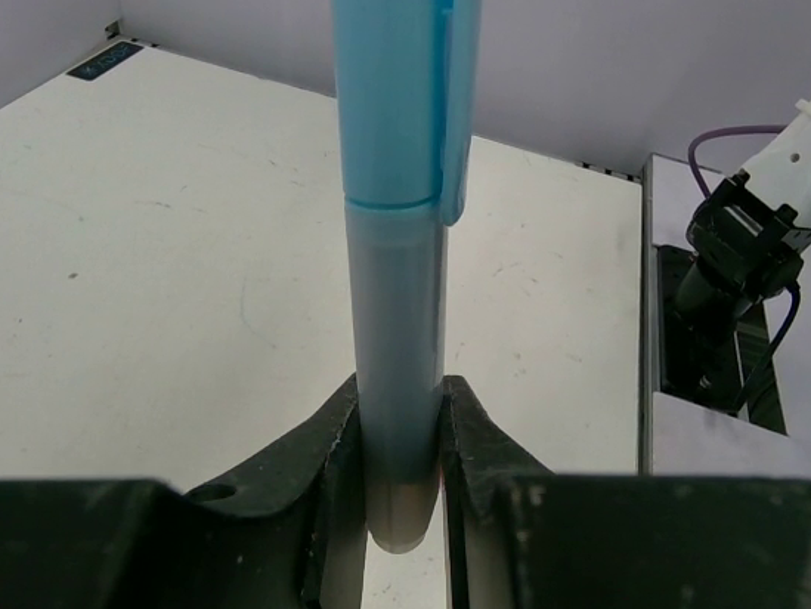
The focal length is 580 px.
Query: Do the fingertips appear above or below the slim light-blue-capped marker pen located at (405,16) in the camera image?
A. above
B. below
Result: B. below
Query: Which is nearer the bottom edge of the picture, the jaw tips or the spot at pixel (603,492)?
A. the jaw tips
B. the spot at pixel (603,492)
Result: B. the spot at pixel (603,492)
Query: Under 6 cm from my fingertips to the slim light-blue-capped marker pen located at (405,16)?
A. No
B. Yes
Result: A. No
